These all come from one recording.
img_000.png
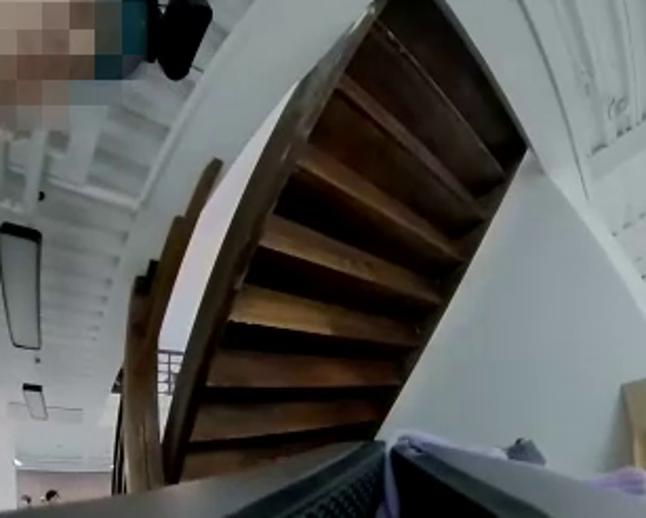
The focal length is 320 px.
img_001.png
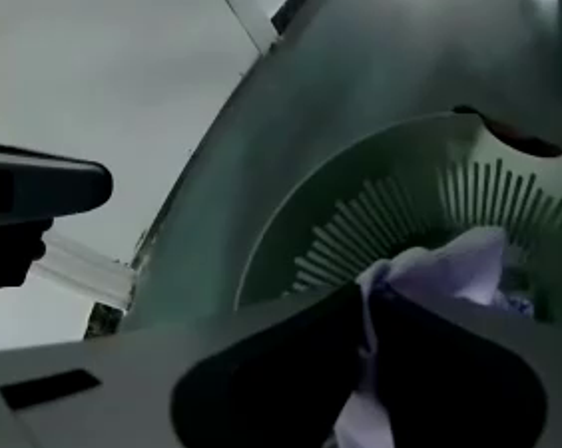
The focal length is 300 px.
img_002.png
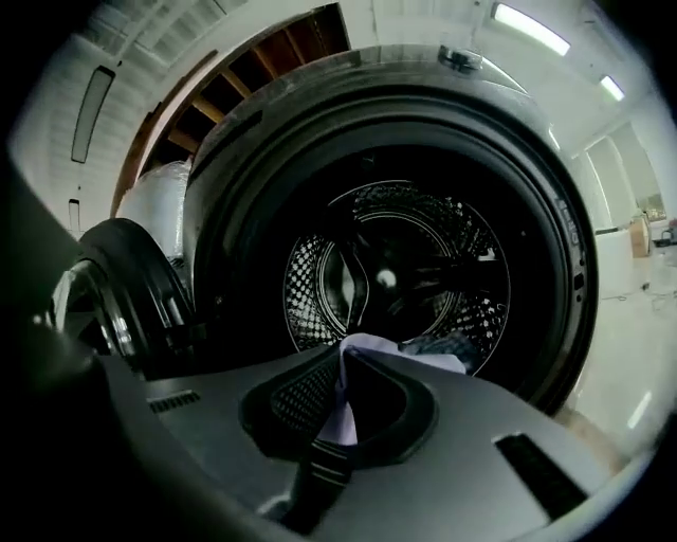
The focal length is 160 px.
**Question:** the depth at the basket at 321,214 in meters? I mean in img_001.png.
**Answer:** 0.34

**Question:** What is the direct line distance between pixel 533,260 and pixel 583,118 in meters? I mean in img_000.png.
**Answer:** 1.01

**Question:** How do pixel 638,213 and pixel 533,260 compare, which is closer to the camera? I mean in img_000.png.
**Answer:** pixel 533,260

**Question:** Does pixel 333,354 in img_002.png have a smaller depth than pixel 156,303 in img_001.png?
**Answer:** yes

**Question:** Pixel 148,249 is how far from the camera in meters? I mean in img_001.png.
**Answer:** 0.93

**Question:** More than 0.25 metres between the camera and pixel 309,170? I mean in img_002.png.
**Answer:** no

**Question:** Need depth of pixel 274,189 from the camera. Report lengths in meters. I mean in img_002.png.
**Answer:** 0.14

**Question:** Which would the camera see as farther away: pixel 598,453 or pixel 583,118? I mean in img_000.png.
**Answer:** pixel 583,118

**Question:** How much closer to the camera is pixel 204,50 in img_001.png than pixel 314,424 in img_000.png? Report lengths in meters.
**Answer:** 0.60

